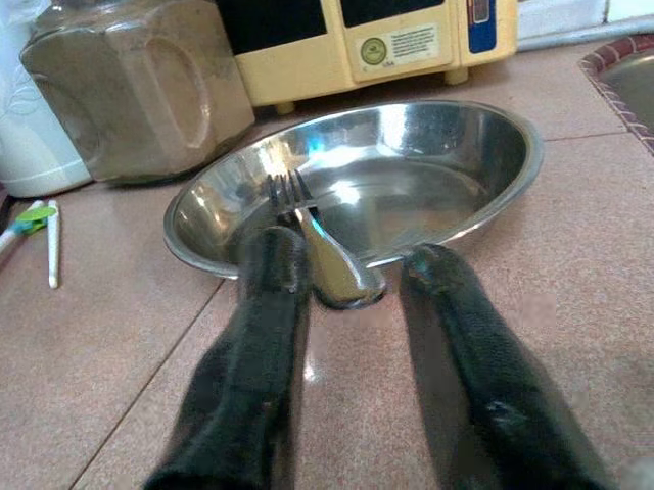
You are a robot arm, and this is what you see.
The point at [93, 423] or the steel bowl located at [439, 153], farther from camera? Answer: the steel bowl located at [439, 153]
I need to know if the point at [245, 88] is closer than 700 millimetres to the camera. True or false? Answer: true
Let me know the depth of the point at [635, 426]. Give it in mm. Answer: about 96 millimetres
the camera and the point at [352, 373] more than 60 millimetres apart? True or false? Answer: true
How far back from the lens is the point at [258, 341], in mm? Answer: about 63 millimetres
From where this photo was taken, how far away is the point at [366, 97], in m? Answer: about 0.353 metres
